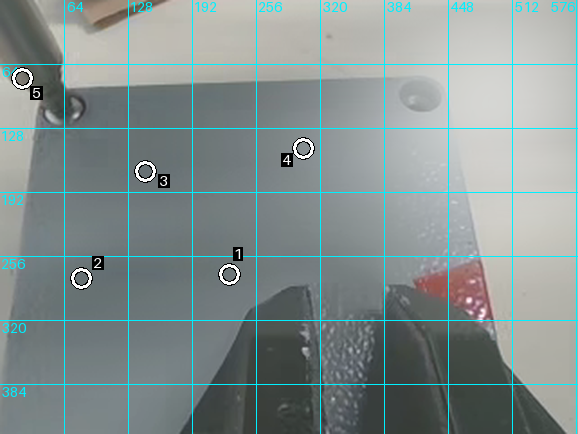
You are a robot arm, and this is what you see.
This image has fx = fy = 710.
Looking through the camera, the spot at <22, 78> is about 10.4 cm away.
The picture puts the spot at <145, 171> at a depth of 11.4 cm.
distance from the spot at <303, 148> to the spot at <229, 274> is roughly 2.5 cm
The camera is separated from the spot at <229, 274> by 10.6 cm.
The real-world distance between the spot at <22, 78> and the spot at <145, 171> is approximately 2.3 cm.
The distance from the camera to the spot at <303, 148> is 11.7 cm.
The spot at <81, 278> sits 10.6 cm from the camera.
